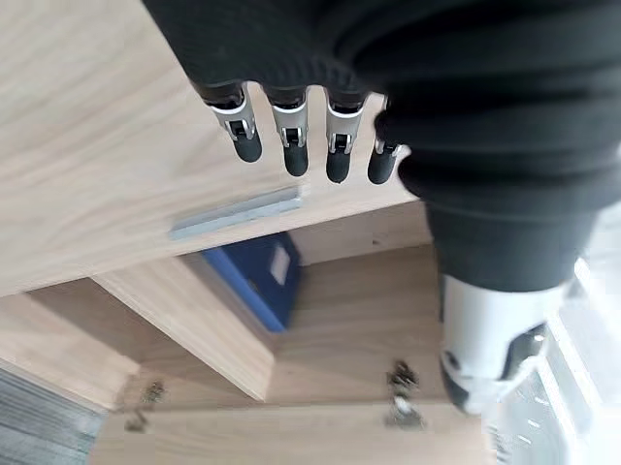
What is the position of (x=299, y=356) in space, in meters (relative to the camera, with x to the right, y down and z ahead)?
(-0.035, 0.200, 0.565)

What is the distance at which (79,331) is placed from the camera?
0.65m

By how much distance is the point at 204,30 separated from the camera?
61 mm

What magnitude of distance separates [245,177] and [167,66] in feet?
0.23

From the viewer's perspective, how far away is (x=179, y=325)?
16.77 inches

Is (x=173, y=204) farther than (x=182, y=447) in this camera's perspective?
No

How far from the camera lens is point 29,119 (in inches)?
7.04

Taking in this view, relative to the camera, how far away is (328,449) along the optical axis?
18.10 inches

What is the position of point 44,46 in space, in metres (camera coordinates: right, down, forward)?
(-0.135, -0.100, 0.147)

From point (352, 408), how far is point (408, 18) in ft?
1.71

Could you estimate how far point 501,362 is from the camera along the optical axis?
0.247 feet

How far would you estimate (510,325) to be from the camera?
6.9cm

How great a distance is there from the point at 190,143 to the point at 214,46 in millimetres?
132

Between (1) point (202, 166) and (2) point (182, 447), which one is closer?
(1) point (202, 166)

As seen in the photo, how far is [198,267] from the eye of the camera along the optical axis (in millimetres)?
474

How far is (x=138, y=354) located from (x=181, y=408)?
19.7cm

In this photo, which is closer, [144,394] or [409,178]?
[409,178]

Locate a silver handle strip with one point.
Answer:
(238, 213)
